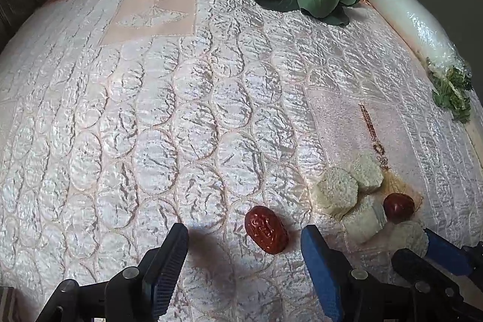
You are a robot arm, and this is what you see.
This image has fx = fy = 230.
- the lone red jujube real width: 19 millimetres
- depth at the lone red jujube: 118 millimetres
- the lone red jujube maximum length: 29 millimetres
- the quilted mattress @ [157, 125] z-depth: 146 millimetres
